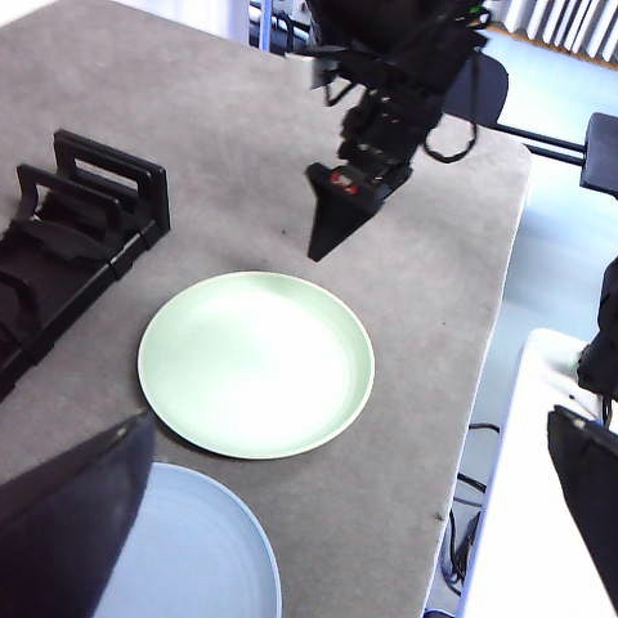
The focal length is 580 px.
Prompt: What is the depth gap between the gripper fingertips and the green plate located at (255, 363), along the approach direction only?
(A) 154 mm (B) 553 mm (C) 236 mm (D) 361 mm
Response: (D)

Prompt: What is the depth gap between the gripper fingertips and the blue plate located at (188, 555), along the approach direction only?
(A) 206 mm (B) 460 mm (C) 138 mm (D) 308 mm
Response: (A)

Prompt: Need to know: does aligning with the blue plate located at (188, 555) require a leftward move of the jaws?
(A) Yes (B) No
Response: (A)

Prompt: Is the green plate located at (255, 363) located on the left relative to the gripper in this image?
(A) No (B) Yes
Response: (B)

